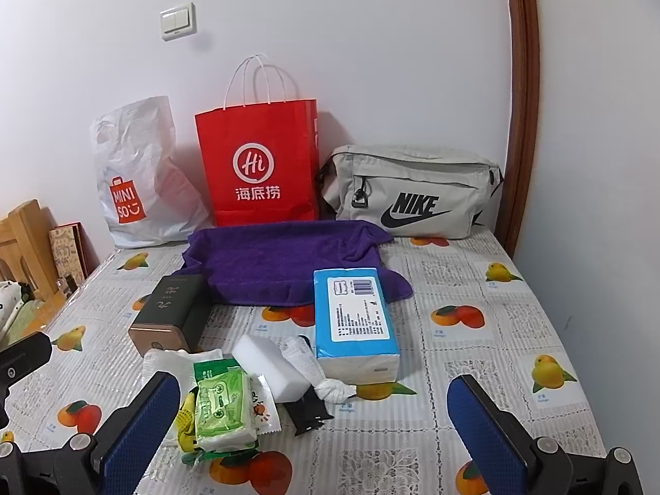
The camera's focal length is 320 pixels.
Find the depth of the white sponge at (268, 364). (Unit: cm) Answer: 30.7cm or so.
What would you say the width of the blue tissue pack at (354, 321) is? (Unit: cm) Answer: The blue tissue pack at (354, 321): about 8.7cm.
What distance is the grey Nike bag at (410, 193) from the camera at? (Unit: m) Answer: Maybe 0.574m.
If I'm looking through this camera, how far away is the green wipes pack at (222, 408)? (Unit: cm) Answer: 26.5cm, roughly.
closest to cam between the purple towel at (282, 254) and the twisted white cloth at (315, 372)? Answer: That would be the twisted white cloth.
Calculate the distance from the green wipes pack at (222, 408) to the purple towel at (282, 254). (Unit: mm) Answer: Estimated: 363mm.
